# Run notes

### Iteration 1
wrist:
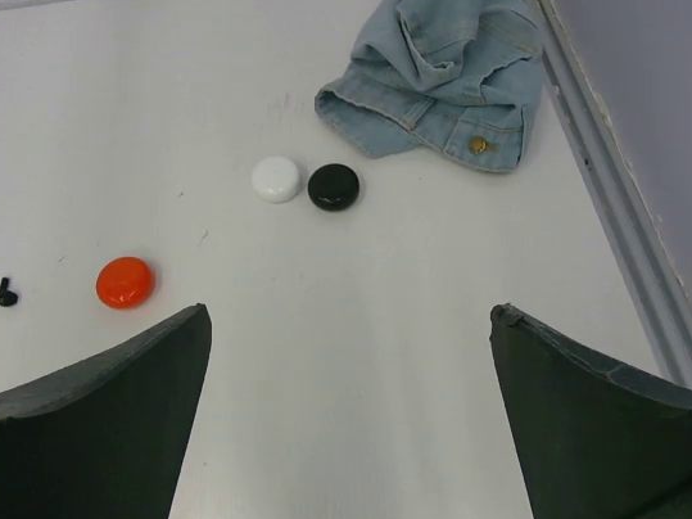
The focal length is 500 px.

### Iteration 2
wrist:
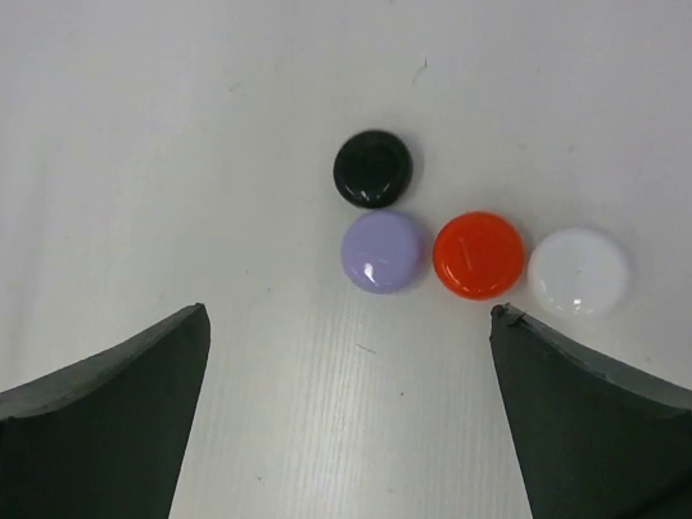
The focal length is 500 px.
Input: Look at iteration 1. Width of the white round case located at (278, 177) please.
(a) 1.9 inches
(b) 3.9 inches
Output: (a)
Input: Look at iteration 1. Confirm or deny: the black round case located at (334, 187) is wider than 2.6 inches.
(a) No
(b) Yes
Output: (a)
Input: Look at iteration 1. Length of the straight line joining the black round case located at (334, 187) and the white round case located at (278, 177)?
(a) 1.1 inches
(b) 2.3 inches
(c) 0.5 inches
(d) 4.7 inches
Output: (b)
